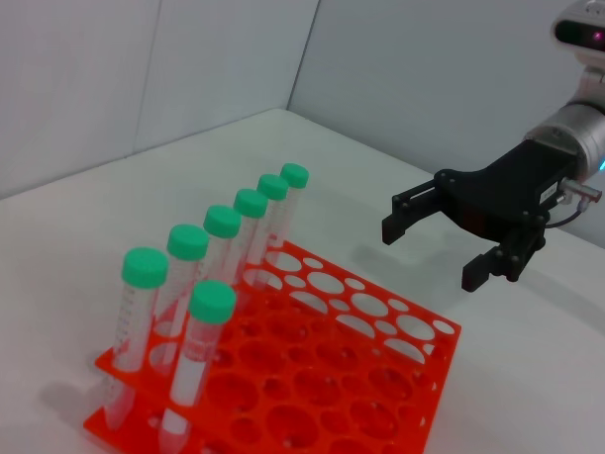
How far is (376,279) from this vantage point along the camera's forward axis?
22.84 inches

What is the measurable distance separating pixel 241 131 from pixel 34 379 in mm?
522

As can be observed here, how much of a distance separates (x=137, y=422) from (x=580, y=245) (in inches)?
27.33

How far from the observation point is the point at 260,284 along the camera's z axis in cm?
43.5

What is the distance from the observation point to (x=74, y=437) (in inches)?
12.83

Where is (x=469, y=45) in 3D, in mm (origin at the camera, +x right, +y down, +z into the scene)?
(230, -249, 840)

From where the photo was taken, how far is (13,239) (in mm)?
460

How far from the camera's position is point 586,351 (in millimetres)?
584

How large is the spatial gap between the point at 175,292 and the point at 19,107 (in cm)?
25.4

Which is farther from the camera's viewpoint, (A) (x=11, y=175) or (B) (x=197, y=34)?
(B) (x=197, y=34)

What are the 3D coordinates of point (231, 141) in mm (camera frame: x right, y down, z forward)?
(-92, -110, 775)

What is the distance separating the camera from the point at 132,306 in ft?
0.94

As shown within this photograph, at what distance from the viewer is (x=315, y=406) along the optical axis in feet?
1.07

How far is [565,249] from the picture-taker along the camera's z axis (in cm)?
80.7

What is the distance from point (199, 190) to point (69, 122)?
144mm

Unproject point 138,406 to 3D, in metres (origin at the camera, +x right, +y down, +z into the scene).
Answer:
(-0.092, 0.100, 0.338)

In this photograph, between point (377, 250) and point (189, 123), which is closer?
point (377, 250)

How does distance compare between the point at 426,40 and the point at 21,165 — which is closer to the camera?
the point at 21,165

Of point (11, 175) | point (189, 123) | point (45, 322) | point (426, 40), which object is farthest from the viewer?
point (426, 40)

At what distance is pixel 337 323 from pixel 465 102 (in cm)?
55.1

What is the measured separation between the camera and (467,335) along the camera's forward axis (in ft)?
1.78

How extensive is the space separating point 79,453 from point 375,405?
16.4cm

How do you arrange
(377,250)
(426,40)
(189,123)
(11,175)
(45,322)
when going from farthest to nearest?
(426,40), (189,123), (377,250), (11,175), (45,322)
